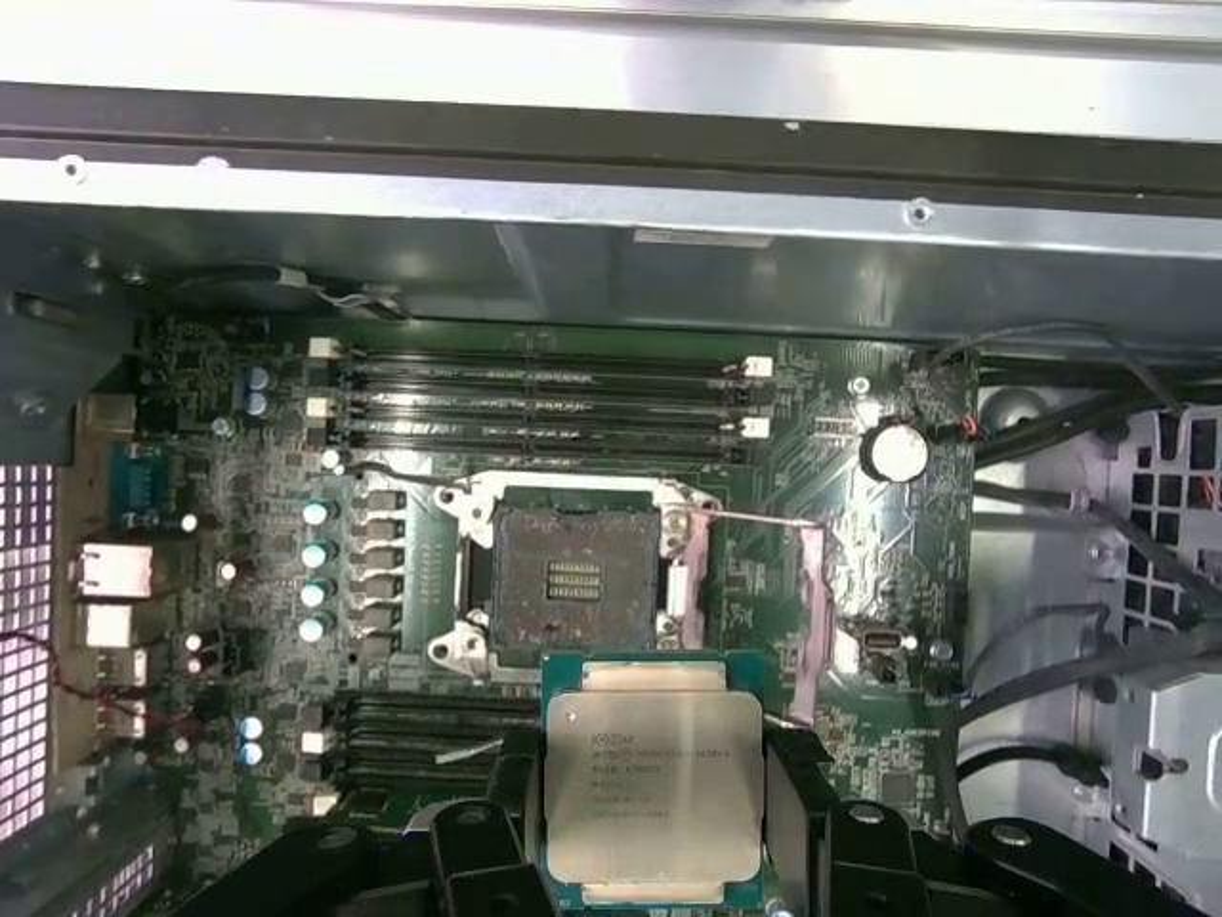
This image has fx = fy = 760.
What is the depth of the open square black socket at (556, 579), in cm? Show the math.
Real size ~ 5.9 cm
Opposite edges: (494, 577), (658, 583)
Size in pixels = sqrt((658 - 494)**2 + (583 - 577)**2) = 164 px
Distance = focal length * real size / size in pixels = 760 * 5.9 / 164 = 27.3 cm
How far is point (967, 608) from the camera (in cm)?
27.1
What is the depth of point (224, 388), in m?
0.273
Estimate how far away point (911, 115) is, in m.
0.297
